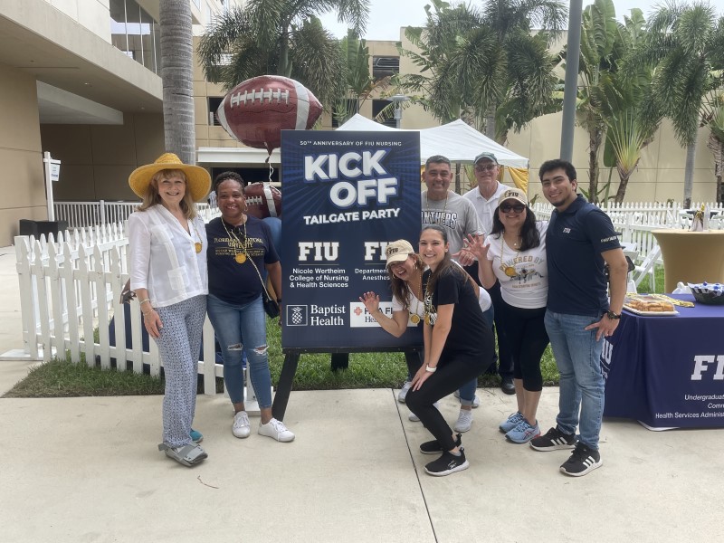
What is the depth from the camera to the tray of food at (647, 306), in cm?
382.4
